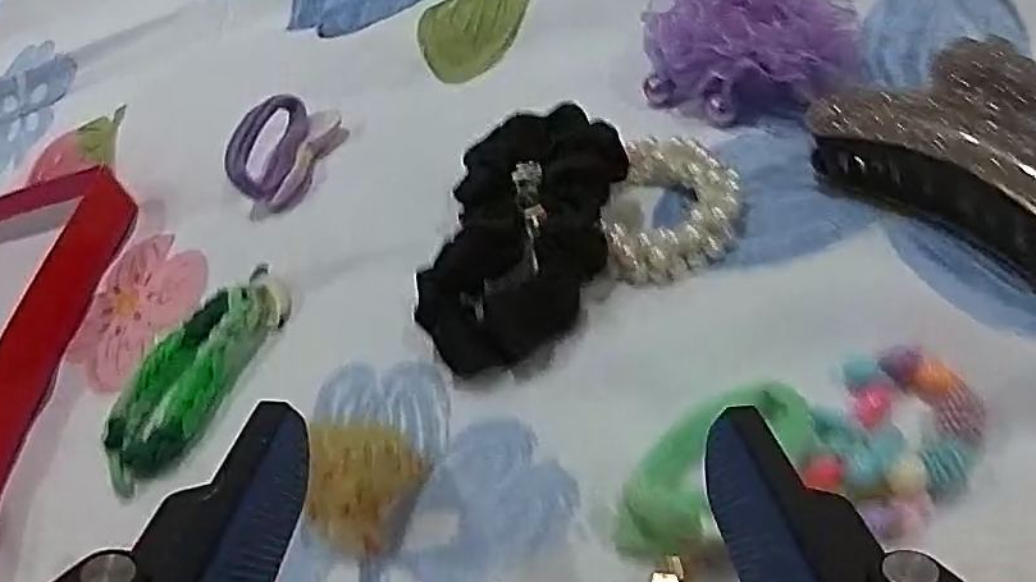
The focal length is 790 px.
Input: If you reflected this image in a mirror held along its bottom edge, would the reflection show the purple pom flower @ <744, 36> to the left or right of the black scrunchie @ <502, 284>?
Output: right
Input: If the arms must not cross, with one working from the image's left and the other from its right, which object goes to the left arm, the black scrunchie or the purple pom flower @ <744, 36>?
Output: the black scrunchie
Input: If the image is covered over from the bottom upward, is the purple pom flower @ <744, 36> hidden before the black scrunchie?
Output: no
